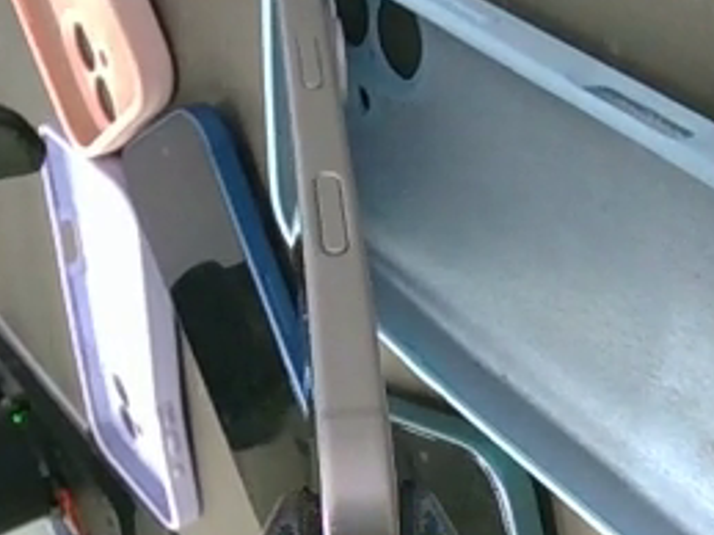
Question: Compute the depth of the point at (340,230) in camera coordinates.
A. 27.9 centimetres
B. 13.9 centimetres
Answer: B

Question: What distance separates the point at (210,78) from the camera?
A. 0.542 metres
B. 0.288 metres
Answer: B

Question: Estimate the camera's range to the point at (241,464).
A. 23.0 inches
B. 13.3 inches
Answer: B

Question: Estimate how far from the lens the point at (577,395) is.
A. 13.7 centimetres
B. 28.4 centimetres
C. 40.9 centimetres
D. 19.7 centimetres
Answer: D

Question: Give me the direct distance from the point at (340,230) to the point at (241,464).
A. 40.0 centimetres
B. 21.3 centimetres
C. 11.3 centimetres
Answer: B

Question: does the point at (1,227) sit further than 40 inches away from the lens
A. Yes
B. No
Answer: B

